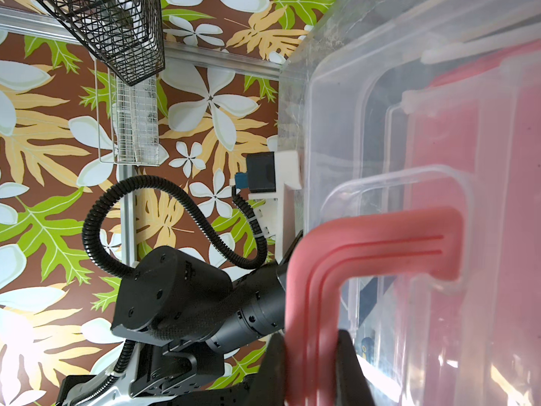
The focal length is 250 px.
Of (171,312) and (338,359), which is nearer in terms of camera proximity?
(338,359)

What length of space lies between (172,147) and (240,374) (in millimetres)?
736

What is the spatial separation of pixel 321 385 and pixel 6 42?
3.041 ft

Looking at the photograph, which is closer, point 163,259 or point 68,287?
point 163,259

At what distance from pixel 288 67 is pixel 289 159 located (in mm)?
538

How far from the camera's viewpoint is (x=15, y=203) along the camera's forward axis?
0.700m

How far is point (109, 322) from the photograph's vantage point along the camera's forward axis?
78.0cm

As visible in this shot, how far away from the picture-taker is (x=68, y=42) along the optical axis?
26.95 inches

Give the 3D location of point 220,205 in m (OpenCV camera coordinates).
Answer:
(-0.151, 0.006, 0.825)

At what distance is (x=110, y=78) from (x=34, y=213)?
0.365 meters

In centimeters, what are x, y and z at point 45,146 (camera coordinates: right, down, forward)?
(-54.1, -12.9, 70.0)

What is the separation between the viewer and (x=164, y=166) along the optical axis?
0.775 meters

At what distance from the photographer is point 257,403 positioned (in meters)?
0.064

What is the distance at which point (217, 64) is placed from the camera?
29.83 inches

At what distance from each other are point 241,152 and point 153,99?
11.33 inches

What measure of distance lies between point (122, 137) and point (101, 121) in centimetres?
6.9

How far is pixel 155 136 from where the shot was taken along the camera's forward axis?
2.005ft

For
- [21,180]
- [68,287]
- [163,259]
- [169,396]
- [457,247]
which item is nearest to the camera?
[457,247]

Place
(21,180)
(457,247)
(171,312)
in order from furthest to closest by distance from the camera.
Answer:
(21,180), (171,312), (457,247)

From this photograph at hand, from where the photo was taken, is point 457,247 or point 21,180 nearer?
point 457,247

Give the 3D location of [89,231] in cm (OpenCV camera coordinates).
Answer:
(-13.2, 2.0, 20.8)

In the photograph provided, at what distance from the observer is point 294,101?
625mm

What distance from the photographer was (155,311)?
18.5 cm
